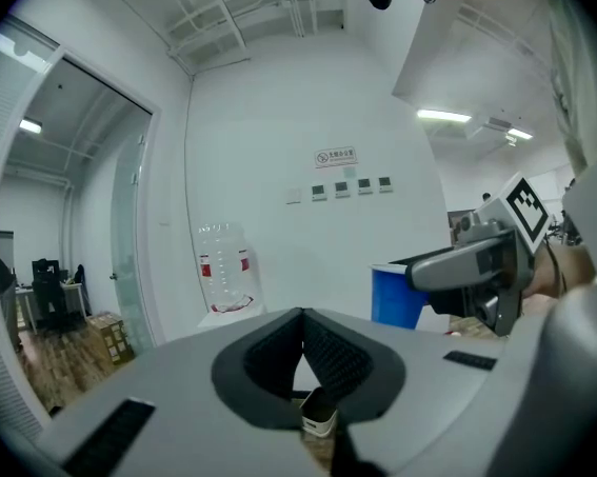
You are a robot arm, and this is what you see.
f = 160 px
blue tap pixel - no blue tap in this image
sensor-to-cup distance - 14.3 cm
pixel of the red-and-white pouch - no red-and-white pouch in this image
